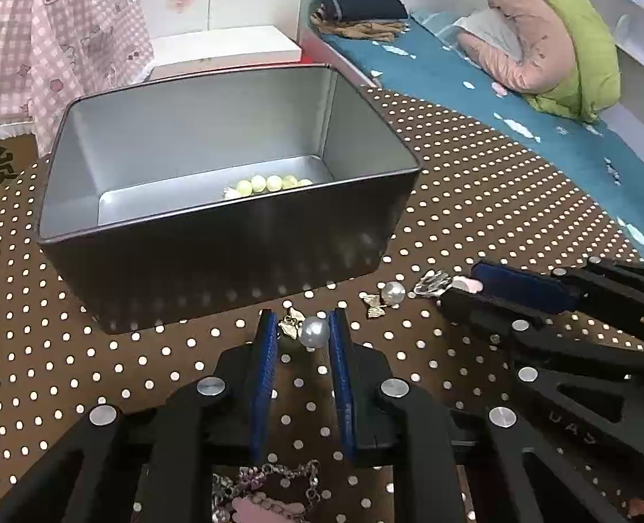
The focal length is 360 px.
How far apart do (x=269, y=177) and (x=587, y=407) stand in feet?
0.618

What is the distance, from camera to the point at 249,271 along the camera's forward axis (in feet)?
0.455

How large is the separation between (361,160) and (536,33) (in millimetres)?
1329

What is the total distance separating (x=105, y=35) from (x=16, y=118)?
361 millimetres

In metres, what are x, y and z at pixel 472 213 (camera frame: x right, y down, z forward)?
(0.101, -0.030, 0.223)

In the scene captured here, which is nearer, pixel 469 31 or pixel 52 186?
pixel 52 186

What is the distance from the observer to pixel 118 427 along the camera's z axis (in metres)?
0.064

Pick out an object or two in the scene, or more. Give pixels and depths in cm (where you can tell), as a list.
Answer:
- pink checked cloth (10, 23)
- pink charm (268, 506): 10.7 cm
- dark metal box (212, 242): 11.6 cm
- pearl earring (312, 331): 13.1 cm

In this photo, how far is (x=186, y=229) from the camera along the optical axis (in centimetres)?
10.6

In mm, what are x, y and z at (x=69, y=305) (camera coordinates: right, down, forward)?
(-123, 24, 143)

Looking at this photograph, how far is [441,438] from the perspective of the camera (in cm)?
6.5

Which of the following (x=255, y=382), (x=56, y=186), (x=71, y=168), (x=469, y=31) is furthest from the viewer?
(x=469, y=31)

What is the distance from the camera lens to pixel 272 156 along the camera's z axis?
0.214m

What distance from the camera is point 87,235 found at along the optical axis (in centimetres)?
9.1

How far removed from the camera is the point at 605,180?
0.873 m

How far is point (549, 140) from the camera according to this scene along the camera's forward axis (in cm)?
93.9

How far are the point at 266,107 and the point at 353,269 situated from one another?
0.100 m

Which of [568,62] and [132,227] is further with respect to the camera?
[568,62]
